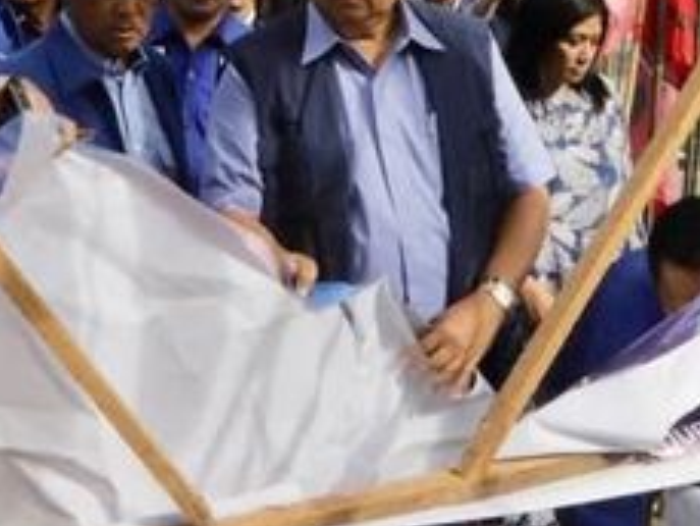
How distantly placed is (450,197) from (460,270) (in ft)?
0.41

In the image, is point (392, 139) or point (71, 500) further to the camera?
point (392, 139)

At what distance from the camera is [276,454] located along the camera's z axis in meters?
2.24

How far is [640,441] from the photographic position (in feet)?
6.76

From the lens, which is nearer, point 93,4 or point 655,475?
point 655,475

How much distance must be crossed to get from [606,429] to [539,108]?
2.28 meters

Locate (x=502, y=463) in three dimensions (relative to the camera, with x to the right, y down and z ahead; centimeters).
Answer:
(18, 23, 205)

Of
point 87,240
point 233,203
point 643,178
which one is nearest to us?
point 643,178

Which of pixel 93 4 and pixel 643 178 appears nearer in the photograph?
pixel 643 178

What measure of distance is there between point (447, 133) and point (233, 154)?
367 millimetres

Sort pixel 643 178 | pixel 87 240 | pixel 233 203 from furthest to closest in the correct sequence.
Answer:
pixel 233 203
pixel 87 240
pixel 643 178

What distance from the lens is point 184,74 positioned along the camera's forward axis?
12.3 ft

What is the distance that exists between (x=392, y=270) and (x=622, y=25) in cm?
516

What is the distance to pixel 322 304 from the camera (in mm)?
2398

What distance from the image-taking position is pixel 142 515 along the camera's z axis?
209cm

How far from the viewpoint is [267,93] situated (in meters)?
2.98

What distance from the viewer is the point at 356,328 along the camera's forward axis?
2.39 metres

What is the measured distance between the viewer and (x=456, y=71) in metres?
3.05

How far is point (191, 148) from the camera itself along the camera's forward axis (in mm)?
3539

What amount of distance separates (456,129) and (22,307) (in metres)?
1.32

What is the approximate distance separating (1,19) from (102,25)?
2564 millimetres

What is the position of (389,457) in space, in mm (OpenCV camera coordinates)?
(51, 251, 2300)

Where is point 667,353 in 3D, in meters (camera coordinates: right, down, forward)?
(0.38, 0.11, 2.13)
